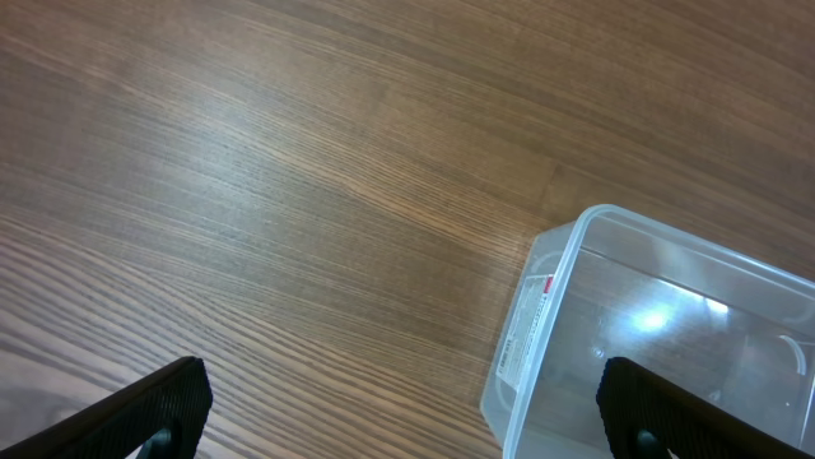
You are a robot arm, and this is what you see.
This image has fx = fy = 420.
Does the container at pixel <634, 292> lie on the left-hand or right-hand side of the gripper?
Right

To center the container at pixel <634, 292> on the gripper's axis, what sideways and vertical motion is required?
Right: 20.0 cm, down: 13.7 cm

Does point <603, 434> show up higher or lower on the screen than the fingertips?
Lower

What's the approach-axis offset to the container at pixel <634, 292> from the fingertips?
23.3 cm

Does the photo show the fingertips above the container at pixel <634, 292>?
No

